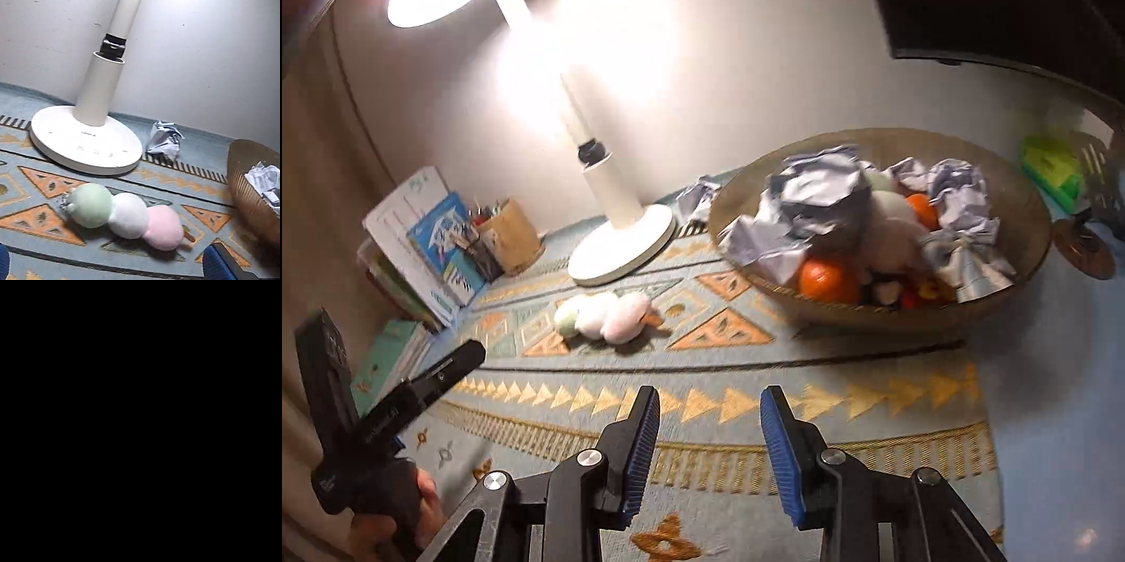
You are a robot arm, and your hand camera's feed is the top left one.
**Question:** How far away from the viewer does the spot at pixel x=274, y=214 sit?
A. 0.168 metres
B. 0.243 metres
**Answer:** B

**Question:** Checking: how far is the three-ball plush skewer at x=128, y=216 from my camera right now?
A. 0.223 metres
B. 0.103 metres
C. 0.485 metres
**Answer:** A

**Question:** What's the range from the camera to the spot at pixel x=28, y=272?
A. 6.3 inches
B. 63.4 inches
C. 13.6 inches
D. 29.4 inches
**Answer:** A

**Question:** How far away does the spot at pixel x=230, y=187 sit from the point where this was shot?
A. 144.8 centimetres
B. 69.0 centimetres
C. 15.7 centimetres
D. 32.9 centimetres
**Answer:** D

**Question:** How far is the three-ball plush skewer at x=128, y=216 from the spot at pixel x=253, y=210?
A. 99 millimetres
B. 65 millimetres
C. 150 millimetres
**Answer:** C

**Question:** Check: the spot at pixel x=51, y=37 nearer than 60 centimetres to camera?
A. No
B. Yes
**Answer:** B

